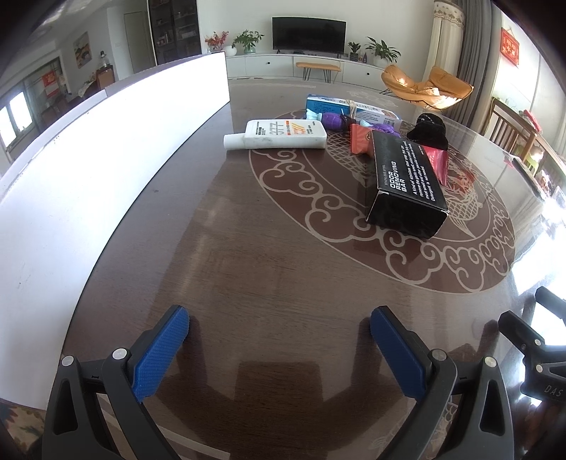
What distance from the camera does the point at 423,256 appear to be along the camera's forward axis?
0.452 feet

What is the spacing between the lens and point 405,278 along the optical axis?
0.422ft

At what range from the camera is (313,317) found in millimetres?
118

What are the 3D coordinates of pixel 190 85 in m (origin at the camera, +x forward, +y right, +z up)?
(0.205, -0.110, 0.203)

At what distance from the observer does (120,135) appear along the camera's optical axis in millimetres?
133

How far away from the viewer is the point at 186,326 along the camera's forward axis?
0.11 metres

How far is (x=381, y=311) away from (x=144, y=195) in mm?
218

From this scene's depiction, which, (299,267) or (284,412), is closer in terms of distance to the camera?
(284,412)

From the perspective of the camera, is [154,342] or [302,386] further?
[302,386]

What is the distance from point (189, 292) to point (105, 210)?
0.11 m

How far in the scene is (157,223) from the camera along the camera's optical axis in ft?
0.53

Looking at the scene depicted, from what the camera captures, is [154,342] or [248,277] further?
[248,277]

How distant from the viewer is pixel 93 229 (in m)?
0.13

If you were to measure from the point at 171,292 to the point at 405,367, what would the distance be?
0.14 m

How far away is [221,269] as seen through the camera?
0.448 feet

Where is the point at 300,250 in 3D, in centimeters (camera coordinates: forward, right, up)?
(14.4, 1.5, -0.3)

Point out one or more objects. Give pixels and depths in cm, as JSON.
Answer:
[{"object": "black box", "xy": [406, 177], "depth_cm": 13.6}, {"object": "white tube", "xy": [283, 133], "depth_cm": 20.9}]

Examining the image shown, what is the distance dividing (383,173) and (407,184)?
0.064 feet
